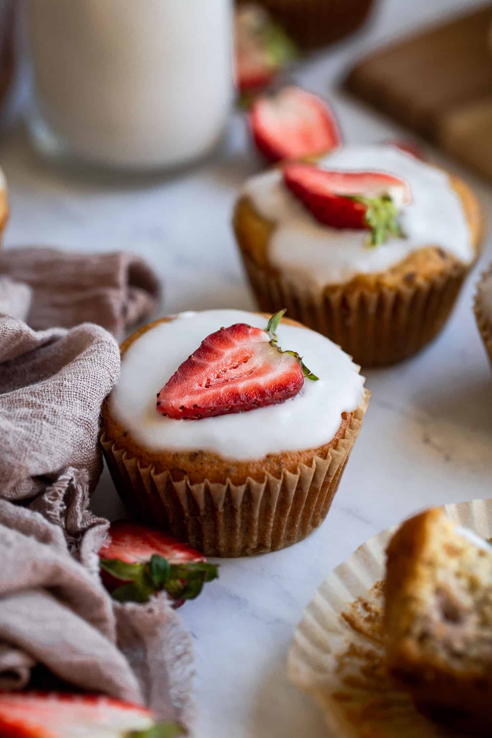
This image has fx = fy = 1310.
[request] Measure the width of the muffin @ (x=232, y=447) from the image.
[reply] About 7 centimeters, judging by the image.
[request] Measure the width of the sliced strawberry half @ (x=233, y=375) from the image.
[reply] About 2 centimeters, judging by the image.
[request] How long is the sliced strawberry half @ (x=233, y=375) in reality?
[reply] My estimate is 4 centimeters.
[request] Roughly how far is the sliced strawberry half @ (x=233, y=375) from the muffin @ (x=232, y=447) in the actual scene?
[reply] I get 2 centimeters.
